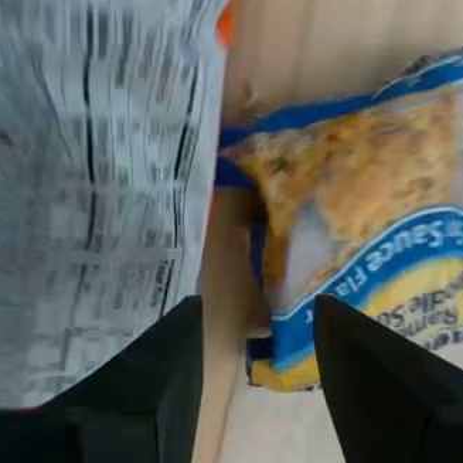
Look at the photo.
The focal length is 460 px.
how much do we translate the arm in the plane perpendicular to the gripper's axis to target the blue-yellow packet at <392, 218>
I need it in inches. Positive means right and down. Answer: 1.8, -0.3
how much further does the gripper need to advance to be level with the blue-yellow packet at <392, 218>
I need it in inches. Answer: 1.9
